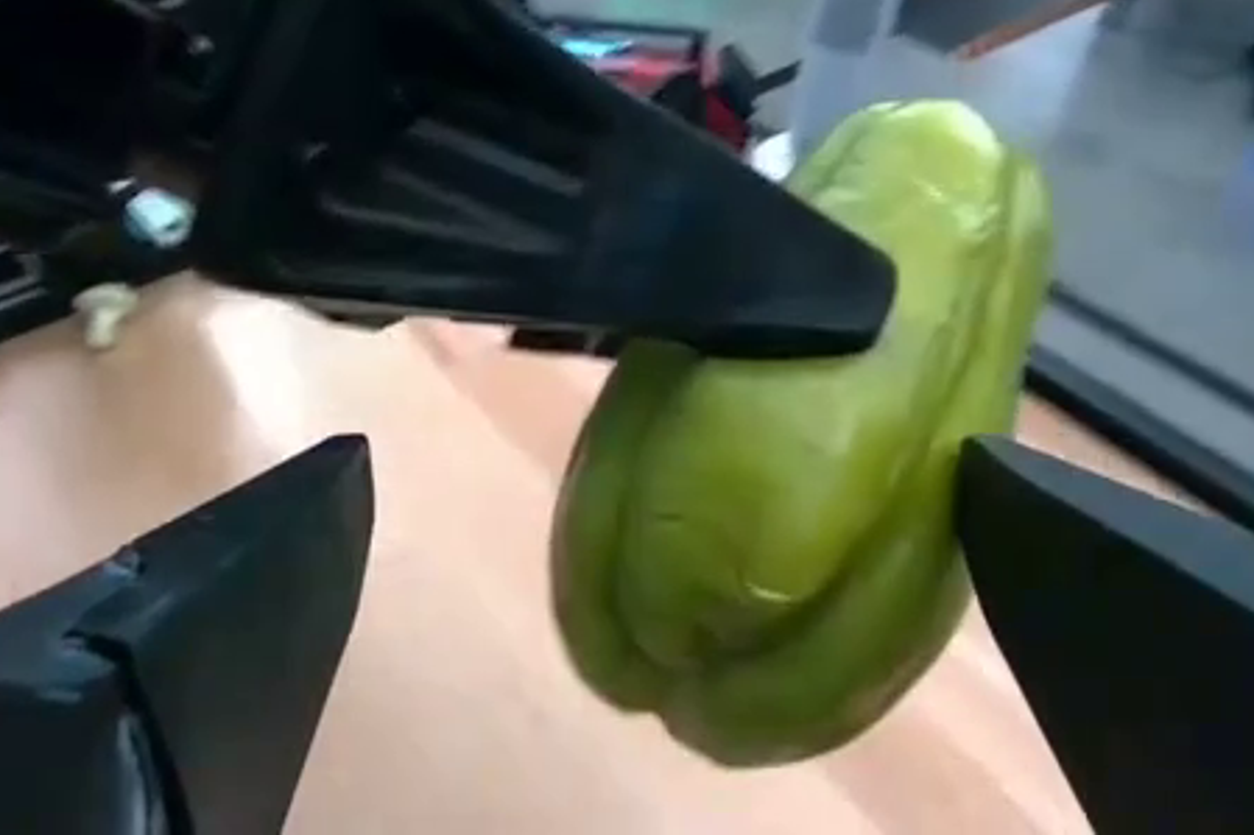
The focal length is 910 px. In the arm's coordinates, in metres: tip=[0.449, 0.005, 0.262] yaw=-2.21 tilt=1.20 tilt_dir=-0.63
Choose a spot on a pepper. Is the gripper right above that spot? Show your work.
Pepper: at (814, 459)
Spot straight below the gripper: (662, 492)
Offset right in the picture ≈ 0.017 m
Offset up in the picture ≈ -0.001 m
Picture right, in the arm's axes = (cos(yaw), sin(yaw)) = (cos(-2.21), sin(-2.21)) = (-0.597, -0.803)
Picture up, in the arm's axes = (-sin(yaw), cos(yaw)) = (0.803, -0.597)
Move = offset right × picture right + offset up × picture up = 0.017 × (-0.597, -0.803) + (-0.001) × (0.803, -0.597) = (-0.011, -0.013) m
Target = tip + move = (0.449, 0.005) + (-0.011, -0.013) = (0.438, -0.008) m
Length of the move = √((-0.011)² + (-0.013)²) = 0.017 m
Lined up (within 0.02 m)? 0.017 < 0.02, so yes
